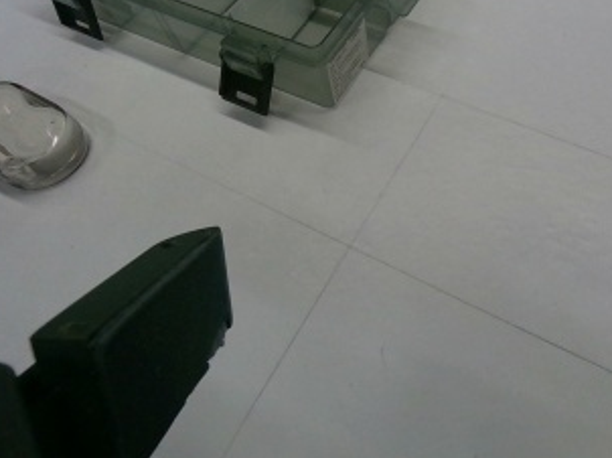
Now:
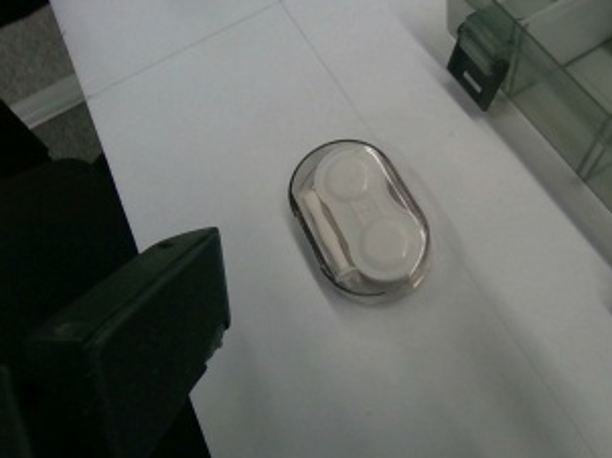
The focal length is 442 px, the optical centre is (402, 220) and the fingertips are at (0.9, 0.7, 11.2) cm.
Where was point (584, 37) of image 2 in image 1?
out of view
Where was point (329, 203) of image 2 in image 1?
out of view
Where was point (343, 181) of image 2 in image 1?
out of view
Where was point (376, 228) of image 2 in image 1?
[24, 127]
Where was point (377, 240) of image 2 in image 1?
[27, 133]
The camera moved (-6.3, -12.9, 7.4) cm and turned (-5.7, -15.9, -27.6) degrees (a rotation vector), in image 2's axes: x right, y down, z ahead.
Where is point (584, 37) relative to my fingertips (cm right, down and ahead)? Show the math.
Same point in image 1: out of view, so can't triangulate
Estimated depth ≈ 18.2 cm
Right of the camera = (x − centre x) × depth / focal length = (584 − 402) × 18.2 / 442 = 7.5 cm
Down from the camera = (y − centre y) × depth / focal length = (37 − 220) × 18.2 / 442 = -7.5 cm
Offset = (right, down, depth) − fingertips = (7.5, -7.5, 18.2) − (0.9, 0.7, 11.2) = (6.6, -8.2, 7.0) cm
Between the fingers? no
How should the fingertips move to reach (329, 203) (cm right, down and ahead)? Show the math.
Same point in image 1: out of view, so can't triangulate
Estimated depth ≈ 16.1 cm
Right of the camera = (x − centre x) × depth / focal length = (329 − 402) × 16.1 / 442 = -2.7 cm
Down from the camera = (y − centre y) × depth / focal length = (203 − 220) × 16.1 / 442 = -0.6 cm
Offset = (right, down, depth) − fingertips = (-2.7, -0.6, 16.1) − (0.9, 0.7, 11.2) = (-3.6, -1.3, 4.9) cm
Between the fingers? no
